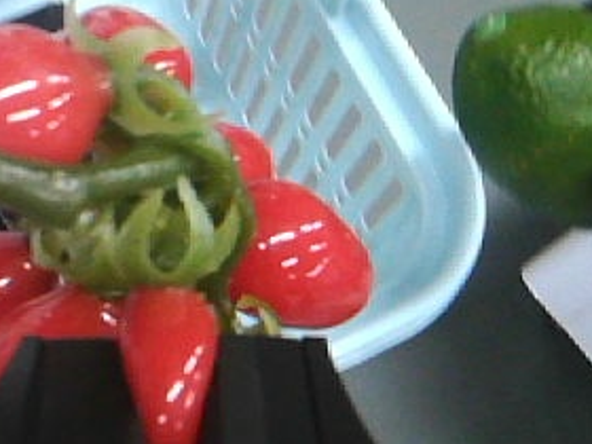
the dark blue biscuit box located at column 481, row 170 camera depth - not in this picture
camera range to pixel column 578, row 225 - 32cm
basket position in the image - column 409, row 163
